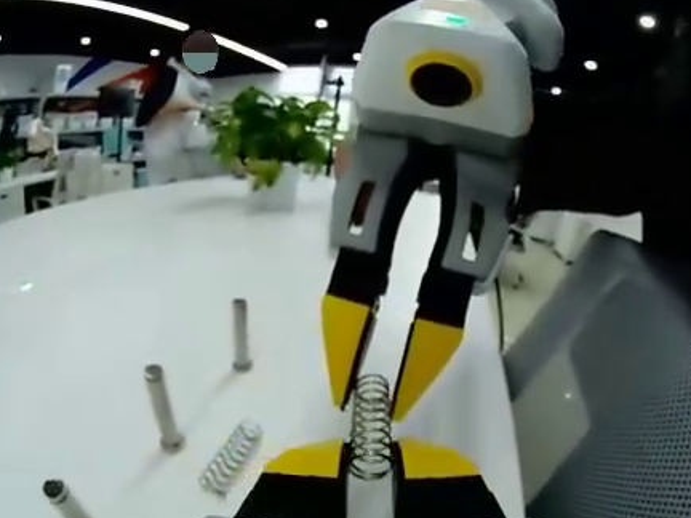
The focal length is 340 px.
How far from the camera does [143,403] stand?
195mm

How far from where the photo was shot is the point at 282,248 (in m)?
0.57

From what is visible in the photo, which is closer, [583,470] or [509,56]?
[509,56]

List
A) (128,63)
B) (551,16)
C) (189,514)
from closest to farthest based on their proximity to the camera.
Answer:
(551,16) → (189,514) → (128,63)

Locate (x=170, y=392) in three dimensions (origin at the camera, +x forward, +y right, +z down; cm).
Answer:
(21.3, -13.2, 9.5)

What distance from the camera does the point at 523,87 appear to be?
10.5 cm

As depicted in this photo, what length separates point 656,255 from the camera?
0.18 meters

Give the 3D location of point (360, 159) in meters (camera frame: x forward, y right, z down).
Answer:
(0.155, 0.007, -0.047)

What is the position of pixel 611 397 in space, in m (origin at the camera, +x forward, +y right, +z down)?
(0.165, 0.182, 0.094)

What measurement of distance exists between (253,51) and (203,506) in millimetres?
5476

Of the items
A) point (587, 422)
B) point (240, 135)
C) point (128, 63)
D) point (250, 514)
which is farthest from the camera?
point (128, 63)

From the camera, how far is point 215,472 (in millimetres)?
155

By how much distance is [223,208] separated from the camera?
34.28 inches

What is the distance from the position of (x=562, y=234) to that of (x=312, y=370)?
444.3 centimetres

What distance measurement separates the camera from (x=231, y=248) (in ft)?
1.79

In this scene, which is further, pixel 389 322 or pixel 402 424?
pixel 389 322

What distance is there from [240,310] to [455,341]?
16.3 cm

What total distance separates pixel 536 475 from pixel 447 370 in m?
0.12

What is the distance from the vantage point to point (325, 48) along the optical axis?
4.23 meters

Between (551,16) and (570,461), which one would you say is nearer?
(551,16)

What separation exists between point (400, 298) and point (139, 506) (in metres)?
0.37

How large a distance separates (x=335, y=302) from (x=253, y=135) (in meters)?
0.79

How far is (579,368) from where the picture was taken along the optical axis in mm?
213
